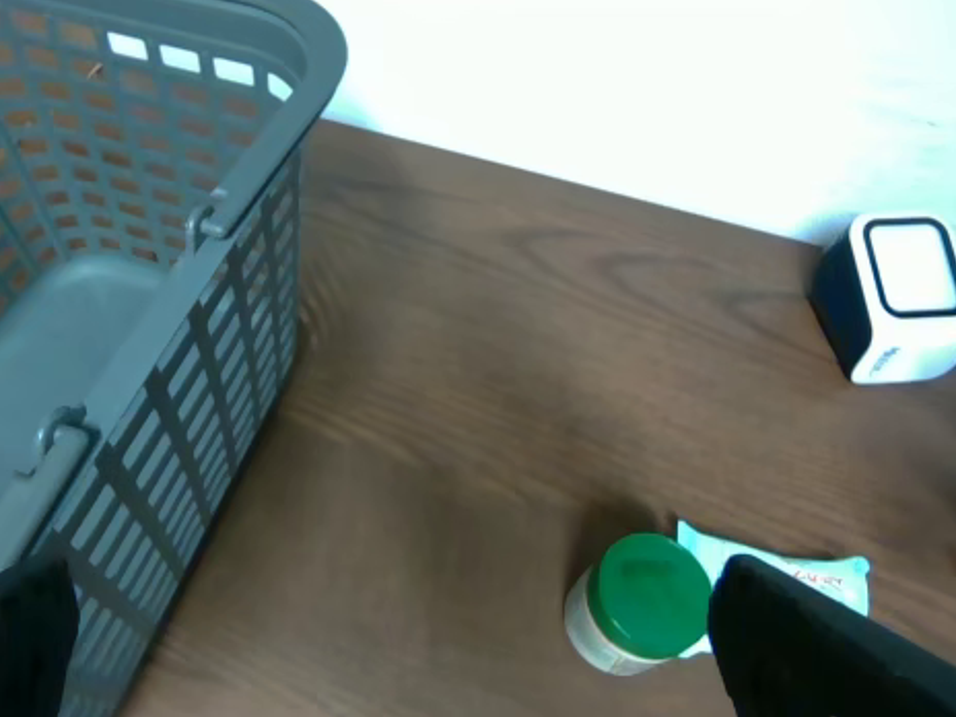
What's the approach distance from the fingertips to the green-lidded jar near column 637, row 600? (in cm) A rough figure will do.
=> 20 cm.
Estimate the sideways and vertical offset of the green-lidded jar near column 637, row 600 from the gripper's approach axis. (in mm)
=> Shift 140 mm to the right and 216 mm down.
